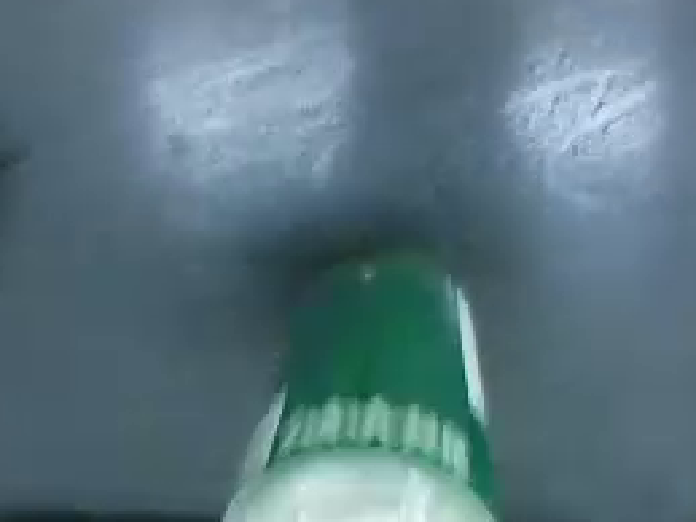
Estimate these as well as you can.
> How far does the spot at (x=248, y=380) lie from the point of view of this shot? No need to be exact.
roughly 14 inches
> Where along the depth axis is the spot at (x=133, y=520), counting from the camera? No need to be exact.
roughly 15 inches
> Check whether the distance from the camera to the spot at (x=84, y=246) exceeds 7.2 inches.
yes
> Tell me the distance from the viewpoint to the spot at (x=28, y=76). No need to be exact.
roughly 13 inches
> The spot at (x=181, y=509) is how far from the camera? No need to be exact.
roughly 15 inches
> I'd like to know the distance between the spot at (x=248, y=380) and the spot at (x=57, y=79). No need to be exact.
roughly 5 inches
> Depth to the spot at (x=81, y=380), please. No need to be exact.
roughly 15 inches
